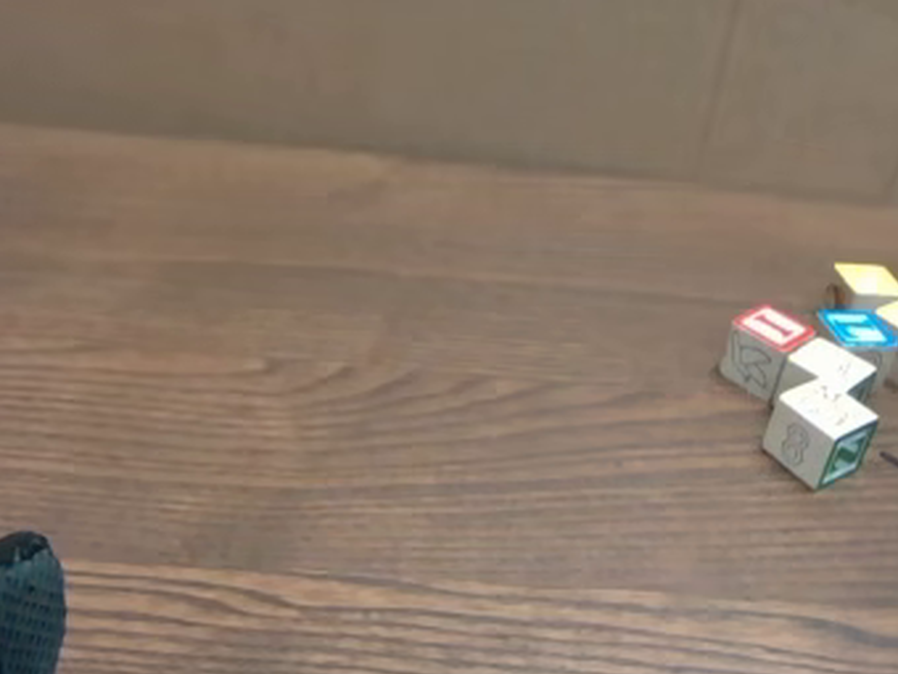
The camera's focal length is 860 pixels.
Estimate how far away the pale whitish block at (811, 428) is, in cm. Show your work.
Physical span ≈ 4.3 cm
Edges: (774, 404), (860, 461)
Span in the image = √((860 − 774)² + (461 − 404)²) = 103 px
Depth = focal length × physical span ÷ span in the image = 860 × 4.3 ÷ 103 = 35.9 cm
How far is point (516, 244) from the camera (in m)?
0.521
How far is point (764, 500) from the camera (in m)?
0.350
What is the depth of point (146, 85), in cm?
61.4
